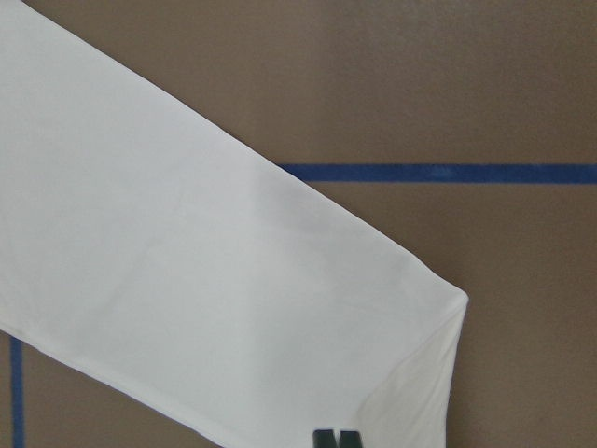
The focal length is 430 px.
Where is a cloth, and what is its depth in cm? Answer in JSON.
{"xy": [173, 266], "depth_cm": 26.9}
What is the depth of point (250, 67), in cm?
25.2
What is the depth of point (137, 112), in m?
0.27
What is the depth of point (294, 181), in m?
0.25
